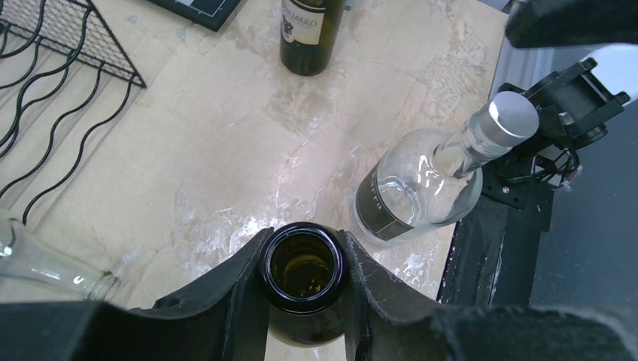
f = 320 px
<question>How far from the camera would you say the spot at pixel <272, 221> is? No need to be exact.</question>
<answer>39 centimeters</answer>
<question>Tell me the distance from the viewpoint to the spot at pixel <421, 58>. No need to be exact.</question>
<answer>51 centimeters</answer>
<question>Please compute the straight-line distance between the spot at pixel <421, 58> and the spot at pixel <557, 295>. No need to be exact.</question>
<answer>39 centimeters</answer>
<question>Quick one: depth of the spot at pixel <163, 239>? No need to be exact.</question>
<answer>36 centimeters</answer>
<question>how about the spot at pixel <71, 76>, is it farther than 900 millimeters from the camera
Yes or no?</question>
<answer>No</answer>
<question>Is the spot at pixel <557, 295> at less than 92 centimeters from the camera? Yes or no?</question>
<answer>Yes</answer>
